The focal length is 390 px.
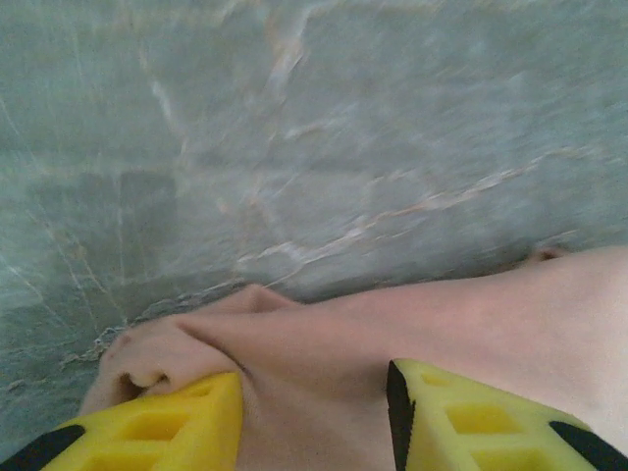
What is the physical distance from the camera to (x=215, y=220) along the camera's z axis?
0.11 metres

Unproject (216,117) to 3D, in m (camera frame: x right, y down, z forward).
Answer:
(-0.026, -0.033, 0.108)

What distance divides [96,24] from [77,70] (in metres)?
0.01

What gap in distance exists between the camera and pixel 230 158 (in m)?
0.11

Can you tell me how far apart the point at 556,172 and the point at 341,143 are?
0.378ft

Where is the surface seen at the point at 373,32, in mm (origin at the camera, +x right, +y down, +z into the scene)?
(22, -69, 129)

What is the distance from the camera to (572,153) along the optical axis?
0.18 metres

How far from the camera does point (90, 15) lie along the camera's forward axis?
0.09 m

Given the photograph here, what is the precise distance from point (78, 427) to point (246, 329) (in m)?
0.04

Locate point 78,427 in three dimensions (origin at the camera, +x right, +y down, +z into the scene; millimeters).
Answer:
(-38, 32, 64)

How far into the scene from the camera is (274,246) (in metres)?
0.12

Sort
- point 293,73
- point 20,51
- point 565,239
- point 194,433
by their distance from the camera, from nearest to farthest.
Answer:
point 194,433
point 20,51
point 293,73
point 565,239

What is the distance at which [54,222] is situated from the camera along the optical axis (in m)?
0.09

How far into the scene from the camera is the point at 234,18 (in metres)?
0.11

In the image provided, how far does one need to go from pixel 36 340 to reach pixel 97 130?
2.10 inches

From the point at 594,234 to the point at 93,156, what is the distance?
221 millimetres

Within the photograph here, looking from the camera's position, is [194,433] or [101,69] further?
[101,69]

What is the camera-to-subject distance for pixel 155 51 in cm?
10.0

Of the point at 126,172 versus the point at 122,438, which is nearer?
the point at 122,438

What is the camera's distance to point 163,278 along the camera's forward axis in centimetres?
10.4

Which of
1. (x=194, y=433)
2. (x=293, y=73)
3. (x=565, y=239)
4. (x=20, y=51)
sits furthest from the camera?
(x=565, y=239)

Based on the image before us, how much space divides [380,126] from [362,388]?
84 millimetres

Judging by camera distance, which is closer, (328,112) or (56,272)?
(56,272)
